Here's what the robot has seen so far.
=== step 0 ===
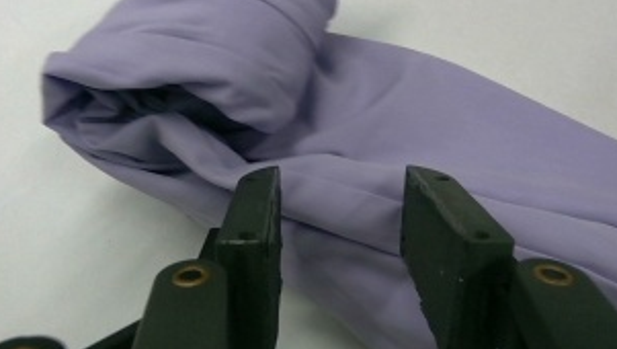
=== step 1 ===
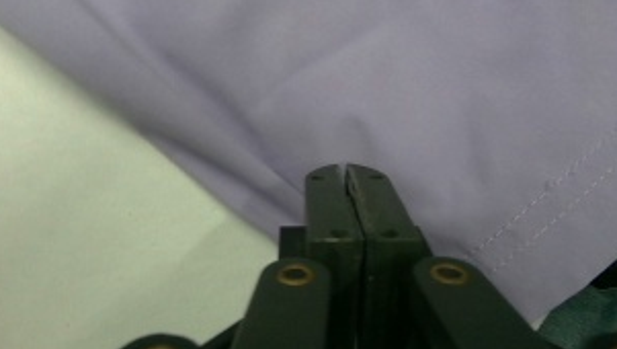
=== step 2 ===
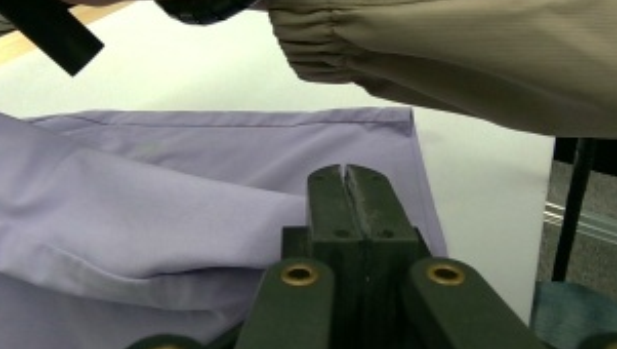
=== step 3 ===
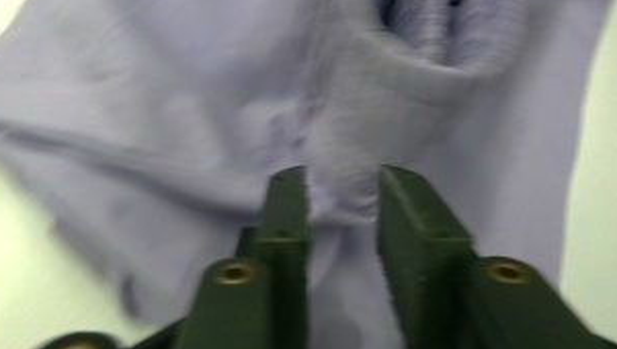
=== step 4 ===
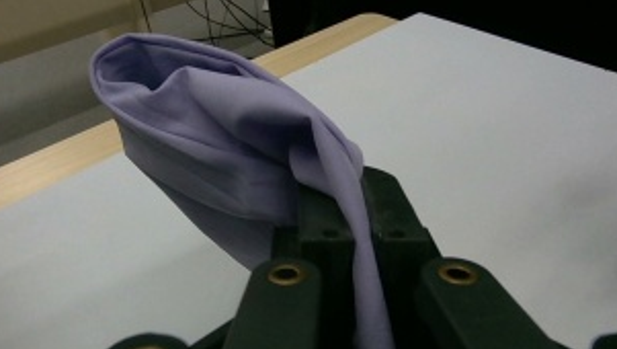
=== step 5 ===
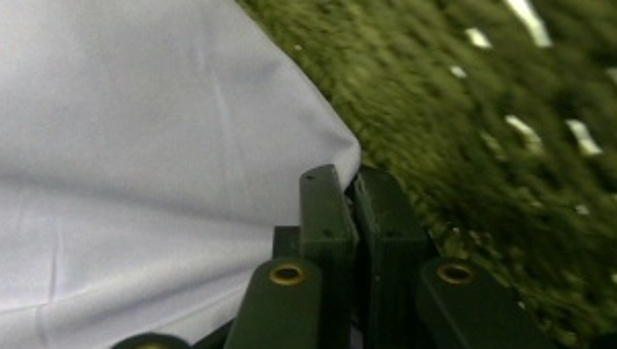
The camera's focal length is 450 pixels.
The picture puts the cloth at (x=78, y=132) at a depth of 4.3 inches.
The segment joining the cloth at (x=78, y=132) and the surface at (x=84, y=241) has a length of 1.1 inches.
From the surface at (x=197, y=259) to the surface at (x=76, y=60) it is 2.3 inches.
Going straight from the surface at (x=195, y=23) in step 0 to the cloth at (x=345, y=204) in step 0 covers 2.7 inches.
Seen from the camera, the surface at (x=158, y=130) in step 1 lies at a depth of 4.6 inches.
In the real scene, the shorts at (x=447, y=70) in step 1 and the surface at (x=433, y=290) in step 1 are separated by 2.5 inches, point to point.
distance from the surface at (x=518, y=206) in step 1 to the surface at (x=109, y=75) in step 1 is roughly 4.3 inches
